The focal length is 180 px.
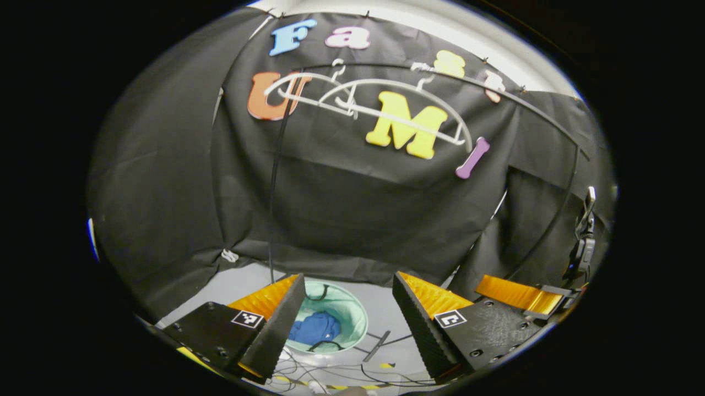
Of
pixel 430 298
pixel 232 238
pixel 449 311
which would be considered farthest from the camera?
pixel 232 238

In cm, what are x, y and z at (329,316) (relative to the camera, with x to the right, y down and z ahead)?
(-9.0, 55.9, 59.1)

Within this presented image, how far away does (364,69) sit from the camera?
572 millimetres

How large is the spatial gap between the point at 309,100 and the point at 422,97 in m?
0.494

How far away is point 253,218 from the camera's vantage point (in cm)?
93.8

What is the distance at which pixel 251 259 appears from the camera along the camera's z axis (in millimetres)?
985

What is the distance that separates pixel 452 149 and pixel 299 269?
117.8 centimetres

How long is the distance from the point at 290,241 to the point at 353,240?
39.3cm

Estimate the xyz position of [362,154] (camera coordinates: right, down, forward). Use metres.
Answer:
(0.050, -0.231, 0.752)

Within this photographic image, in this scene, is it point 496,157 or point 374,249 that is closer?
point 496,157

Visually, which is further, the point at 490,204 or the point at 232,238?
the point at 232,238

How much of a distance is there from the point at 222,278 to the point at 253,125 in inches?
39.96

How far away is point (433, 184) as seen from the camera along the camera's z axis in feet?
2.586

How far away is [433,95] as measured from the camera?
590mm

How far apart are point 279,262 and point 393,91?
126.7 cm

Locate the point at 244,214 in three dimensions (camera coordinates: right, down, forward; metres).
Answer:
(-0.625, 0.096, 0.897)

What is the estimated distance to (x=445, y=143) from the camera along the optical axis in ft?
2.234

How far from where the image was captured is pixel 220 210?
2.632 ft

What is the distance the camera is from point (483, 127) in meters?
0.607

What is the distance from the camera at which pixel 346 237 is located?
996 mm

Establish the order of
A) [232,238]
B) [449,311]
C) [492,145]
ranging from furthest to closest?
1. [232,238]
2. [492,145]
3. [449,311]

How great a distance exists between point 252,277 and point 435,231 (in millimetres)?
1145
